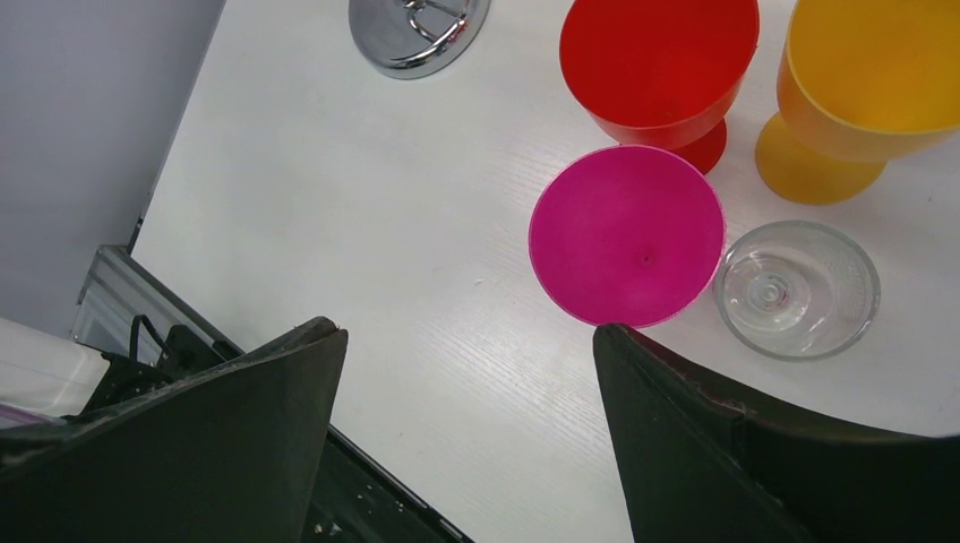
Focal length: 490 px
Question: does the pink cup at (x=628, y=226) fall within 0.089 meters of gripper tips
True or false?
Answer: false

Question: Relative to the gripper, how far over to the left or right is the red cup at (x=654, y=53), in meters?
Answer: 0.101 meters to the right

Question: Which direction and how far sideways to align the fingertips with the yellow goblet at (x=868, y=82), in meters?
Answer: 0.205 meters to the right

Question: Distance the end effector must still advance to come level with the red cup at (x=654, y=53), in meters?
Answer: 0.182 meters

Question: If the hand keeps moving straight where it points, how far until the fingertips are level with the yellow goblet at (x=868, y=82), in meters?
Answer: 0.153 meters

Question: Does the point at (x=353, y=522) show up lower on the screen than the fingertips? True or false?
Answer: true

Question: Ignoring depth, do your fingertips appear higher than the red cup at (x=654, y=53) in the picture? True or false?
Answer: false

